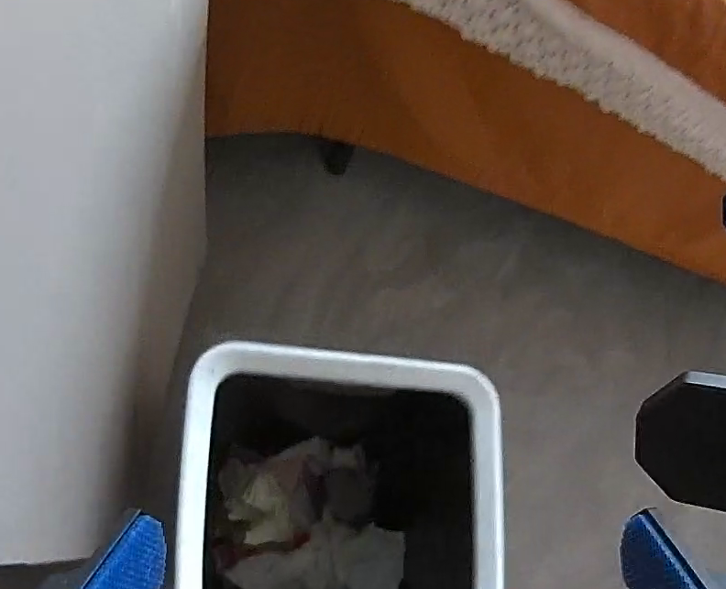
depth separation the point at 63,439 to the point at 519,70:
21.2 cm
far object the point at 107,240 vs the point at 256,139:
The point at 256,139
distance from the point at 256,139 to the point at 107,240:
54.6 cm
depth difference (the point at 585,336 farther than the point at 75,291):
53.3 cm
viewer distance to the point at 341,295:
70.8 cm
